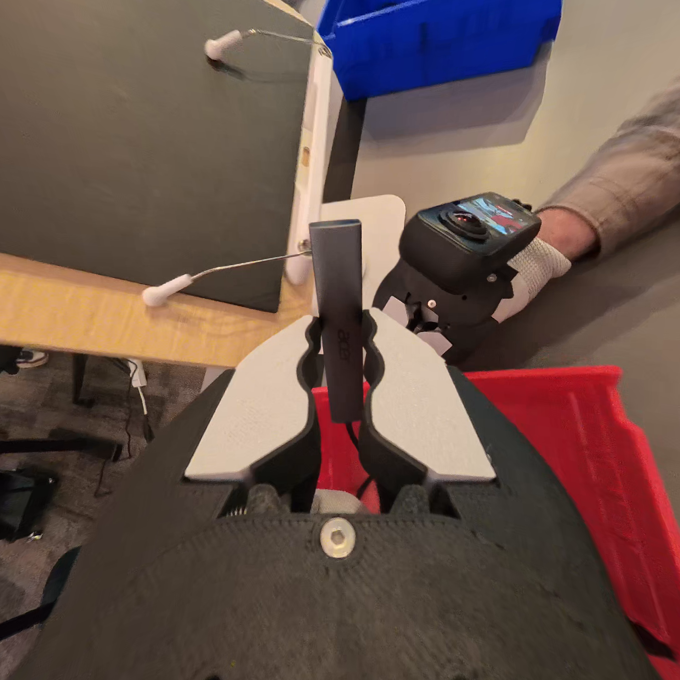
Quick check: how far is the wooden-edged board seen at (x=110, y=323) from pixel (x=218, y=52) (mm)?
The Euclidean distance from the wooden-edged board seen at (x=110, y=323) to pixel (x=218, y=52) measures 209 millimetres.
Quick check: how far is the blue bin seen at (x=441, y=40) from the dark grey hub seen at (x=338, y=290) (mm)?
The Euclidean distance from the blue bin seen at (x=441, y=40) to the dark grey hub seen at (x=338, y=290) measures 451 millimetres.
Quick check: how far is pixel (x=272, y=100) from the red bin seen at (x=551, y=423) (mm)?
The Euclidean distance from pixel (x=272, y=100) to the red bin seen at (x=551, y=423) measures 334 millimetres.
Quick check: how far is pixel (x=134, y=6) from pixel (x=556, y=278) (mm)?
The Euclidean distance from pixel (x=134, y=6) to pixel (x=556, y=278) measures 405 millimetres.
